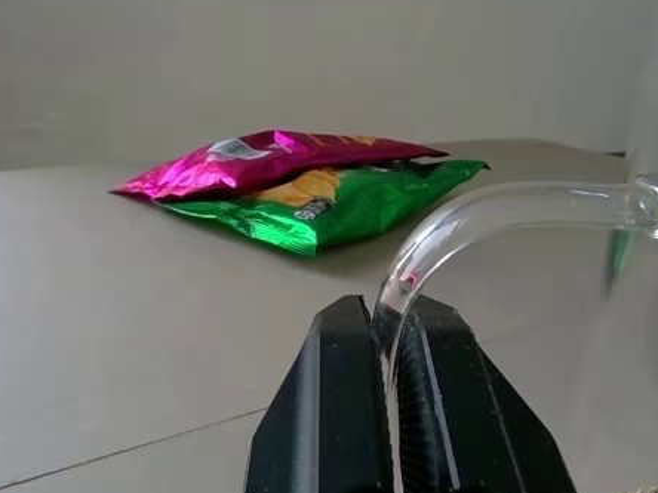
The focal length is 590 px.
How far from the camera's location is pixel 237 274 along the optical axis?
303mm

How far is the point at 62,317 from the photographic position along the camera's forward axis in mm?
245

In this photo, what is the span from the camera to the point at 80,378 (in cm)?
20.6

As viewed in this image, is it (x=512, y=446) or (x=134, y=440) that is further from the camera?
(x=134, y=440)

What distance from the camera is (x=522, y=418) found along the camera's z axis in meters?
0.066

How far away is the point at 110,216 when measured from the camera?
381 mm

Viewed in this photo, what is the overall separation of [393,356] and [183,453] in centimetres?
11.5

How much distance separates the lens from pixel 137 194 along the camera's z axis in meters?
0.430

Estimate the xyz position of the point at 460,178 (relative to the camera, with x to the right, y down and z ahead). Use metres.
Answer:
(0.096, -0.050, 0.432)

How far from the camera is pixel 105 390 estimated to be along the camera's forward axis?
7.87 inches

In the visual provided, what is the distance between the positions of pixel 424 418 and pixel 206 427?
134 millimetres

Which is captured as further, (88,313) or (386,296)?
(88,313)

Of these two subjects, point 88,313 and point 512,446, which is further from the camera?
point 88,313

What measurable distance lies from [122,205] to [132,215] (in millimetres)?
28

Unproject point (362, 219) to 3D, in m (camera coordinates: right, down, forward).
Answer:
(0.020, -0.016, 0.349)

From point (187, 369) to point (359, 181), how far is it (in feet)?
0.621

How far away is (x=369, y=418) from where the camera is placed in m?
0.063

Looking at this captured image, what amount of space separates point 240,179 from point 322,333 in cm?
28.7

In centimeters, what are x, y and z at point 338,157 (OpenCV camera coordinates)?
(0.6, -6.0, 40.1)

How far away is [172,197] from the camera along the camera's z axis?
0.387 m

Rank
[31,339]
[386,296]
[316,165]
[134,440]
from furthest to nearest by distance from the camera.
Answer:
1. [316,165]
2. [31,339]
3. [134,440]
4. [386,296]

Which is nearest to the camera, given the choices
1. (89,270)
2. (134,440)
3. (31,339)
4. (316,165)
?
(134,440)
